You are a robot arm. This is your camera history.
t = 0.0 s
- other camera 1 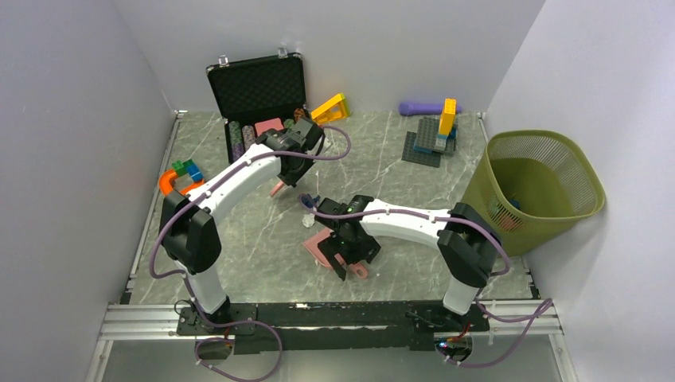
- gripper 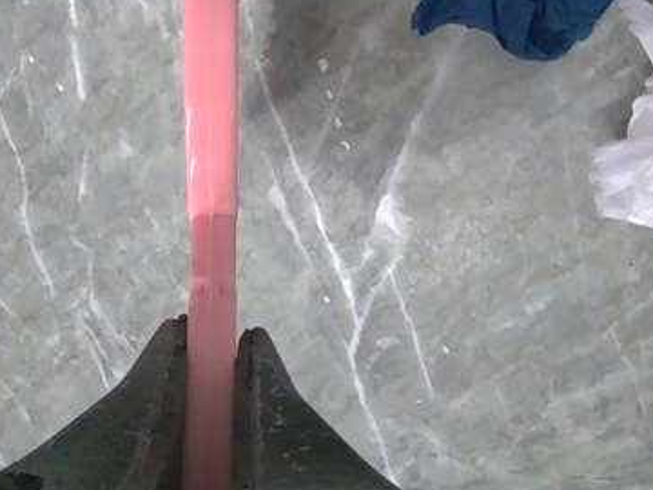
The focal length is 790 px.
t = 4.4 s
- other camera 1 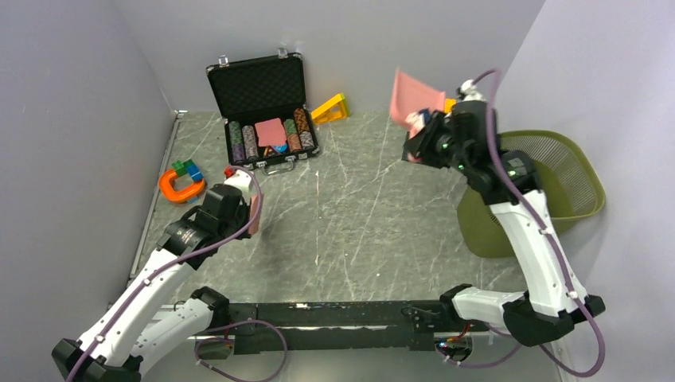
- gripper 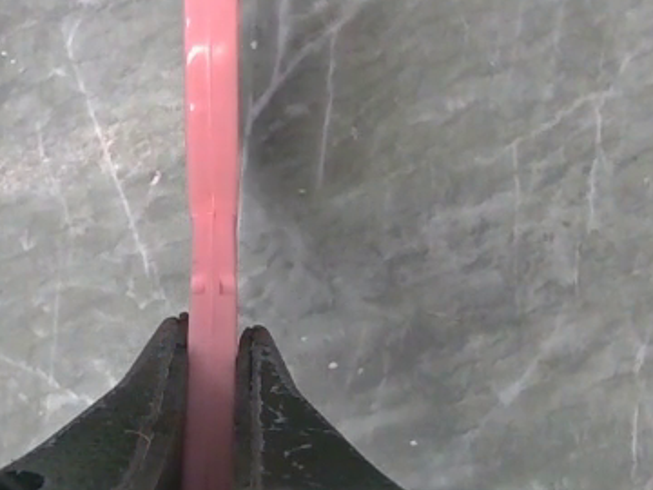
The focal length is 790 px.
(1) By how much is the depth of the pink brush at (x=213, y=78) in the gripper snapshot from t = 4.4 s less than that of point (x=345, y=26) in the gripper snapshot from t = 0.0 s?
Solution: 12.2cm
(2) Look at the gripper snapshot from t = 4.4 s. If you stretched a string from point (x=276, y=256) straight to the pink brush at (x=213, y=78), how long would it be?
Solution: 16.4cm
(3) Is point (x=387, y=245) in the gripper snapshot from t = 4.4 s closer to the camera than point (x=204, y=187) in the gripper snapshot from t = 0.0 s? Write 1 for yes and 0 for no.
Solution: 0
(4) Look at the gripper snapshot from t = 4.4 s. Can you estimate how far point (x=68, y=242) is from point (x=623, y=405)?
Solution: 22.5cm
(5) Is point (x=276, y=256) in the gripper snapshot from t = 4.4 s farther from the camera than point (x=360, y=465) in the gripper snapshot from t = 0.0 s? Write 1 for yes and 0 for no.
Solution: 1
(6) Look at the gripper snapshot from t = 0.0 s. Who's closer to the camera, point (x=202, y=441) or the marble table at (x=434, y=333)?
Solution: point (x=202, y=441)
